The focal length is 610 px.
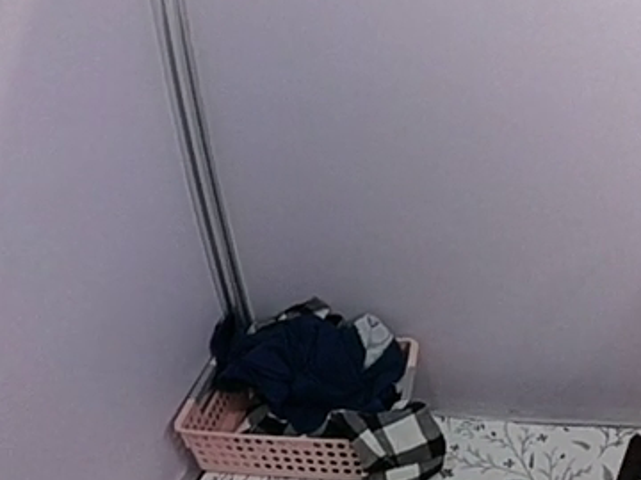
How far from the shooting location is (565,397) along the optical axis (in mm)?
785

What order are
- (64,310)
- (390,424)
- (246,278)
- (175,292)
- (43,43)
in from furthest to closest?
(246,278)
(175,292)
(390,424)
(64,310)
(43,43)

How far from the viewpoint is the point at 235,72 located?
0.750m

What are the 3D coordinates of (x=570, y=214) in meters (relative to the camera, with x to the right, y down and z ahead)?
(0.295, -0.030, 0.675)

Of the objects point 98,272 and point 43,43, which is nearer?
point 43,43

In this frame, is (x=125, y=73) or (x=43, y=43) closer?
(x=43, y=43)

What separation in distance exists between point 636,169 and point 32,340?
671 mm

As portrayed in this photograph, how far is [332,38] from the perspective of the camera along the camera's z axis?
2.249ft

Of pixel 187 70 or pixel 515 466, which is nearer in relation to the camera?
pixel 515 466

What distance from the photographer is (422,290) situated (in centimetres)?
79.6

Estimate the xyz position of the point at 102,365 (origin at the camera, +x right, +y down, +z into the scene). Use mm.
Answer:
(-248, 141, 650)

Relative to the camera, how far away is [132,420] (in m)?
0.695

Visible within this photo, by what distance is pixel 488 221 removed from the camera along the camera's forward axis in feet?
2.351

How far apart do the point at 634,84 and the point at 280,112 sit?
426mm

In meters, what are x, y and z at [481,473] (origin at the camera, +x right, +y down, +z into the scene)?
(0.194, 0.290, 0.691)

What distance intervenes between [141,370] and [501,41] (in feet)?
1.871

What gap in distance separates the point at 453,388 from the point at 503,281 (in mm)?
199

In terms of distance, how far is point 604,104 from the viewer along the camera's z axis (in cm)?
60.2

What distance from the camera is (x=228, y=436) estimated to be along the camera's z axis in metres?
0.718

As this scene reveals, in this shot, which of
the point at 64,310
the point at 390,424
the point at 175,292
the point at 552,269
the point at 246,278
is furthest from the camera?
the point at 246,278

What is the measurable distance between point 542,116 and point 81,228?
521mm

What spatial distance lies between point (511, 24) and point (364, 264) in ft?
1.208

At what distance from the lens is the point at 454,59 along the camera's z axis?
25.38 inches
